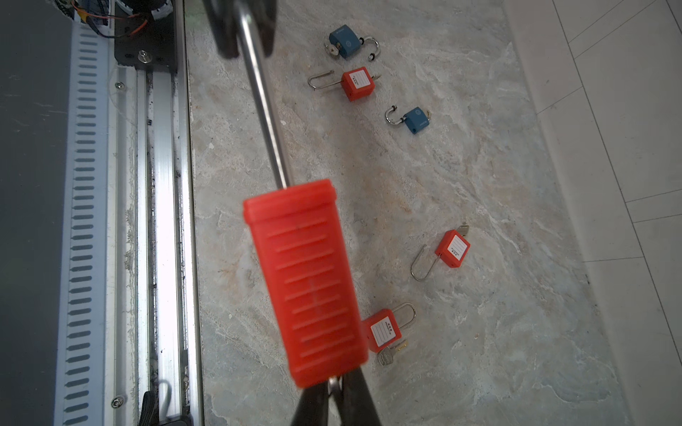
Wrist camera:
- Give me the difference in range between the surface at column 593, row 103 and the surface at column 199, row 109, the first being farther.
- about 14.4 cm
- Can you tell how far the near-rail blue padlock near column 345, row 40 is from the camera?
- about 41.7 cm
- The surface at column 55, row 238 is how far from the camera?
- about 26.4 cm
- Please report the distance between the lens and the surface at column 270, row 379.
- about 29.9 cm
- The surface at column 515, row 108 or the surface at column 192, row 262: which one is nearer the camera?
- the surface at column 192, row 262
